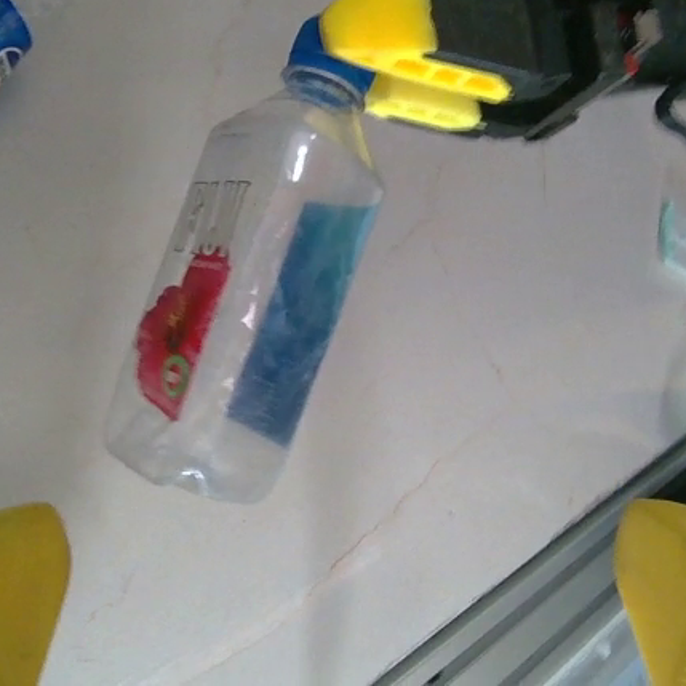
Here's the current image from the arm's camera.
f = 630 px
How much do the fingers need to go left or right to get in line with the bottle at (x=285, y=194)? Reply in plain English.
The left/right displacement of the bottle at (x=285, y=194) relative to the tool tip is 1.6 centimeters to the left.

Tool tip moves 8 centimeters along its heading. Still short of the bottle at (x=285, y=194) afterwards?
Yes

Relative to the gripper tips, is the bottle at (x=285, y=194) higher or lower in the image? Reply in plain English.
The bottle at (x=285, y=194) is higher in the image.

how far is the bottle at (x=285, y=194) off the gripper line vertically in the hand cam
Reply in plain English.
Aligning the fingers with the bottle at (x=285, y=194), as seen in the wrist camera, takes a vertical move of 2.0 centimeters up.

